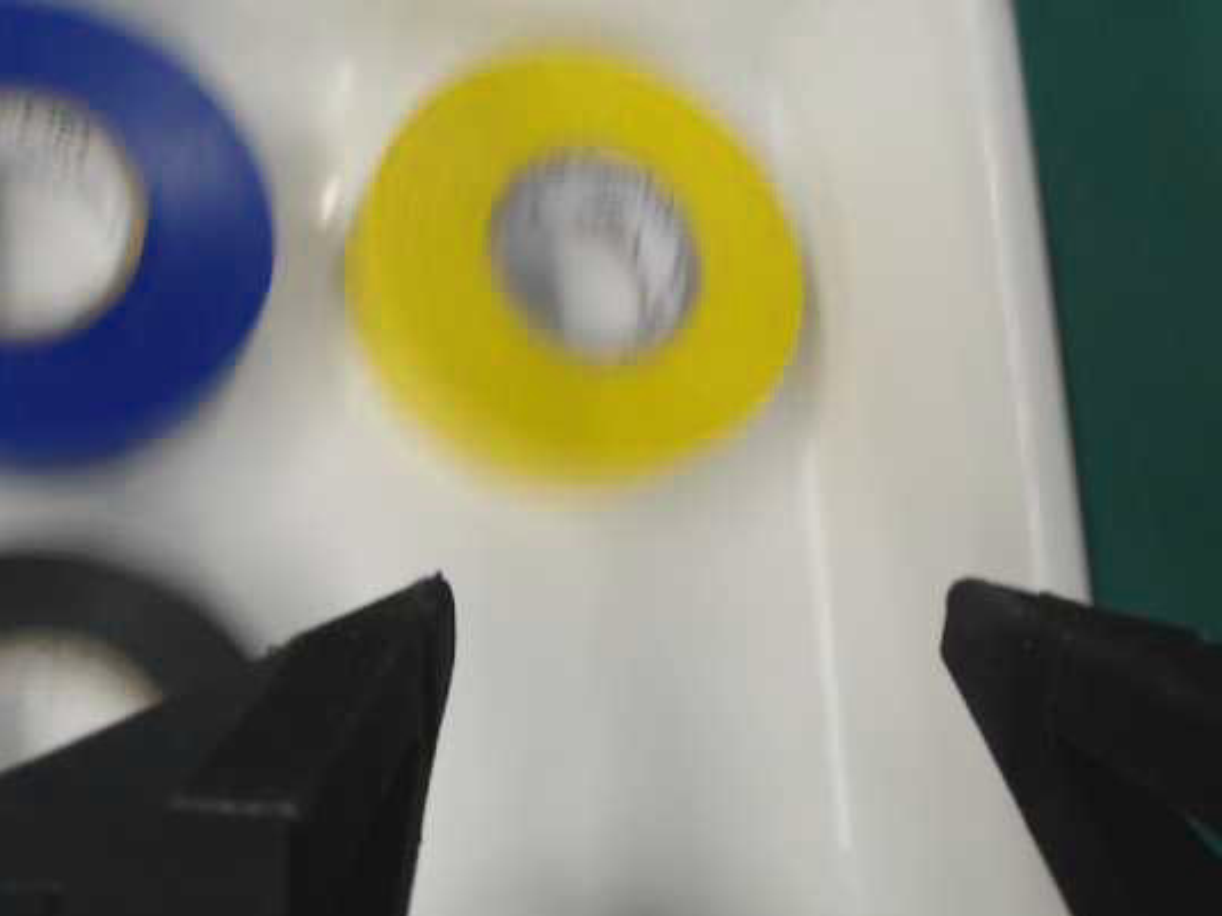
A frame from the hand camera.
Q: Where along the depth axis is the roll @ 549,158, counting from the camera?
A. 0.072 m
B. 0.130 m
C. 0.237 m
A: C
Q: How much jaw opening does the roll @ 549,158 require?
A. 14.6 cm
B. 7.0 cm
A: B
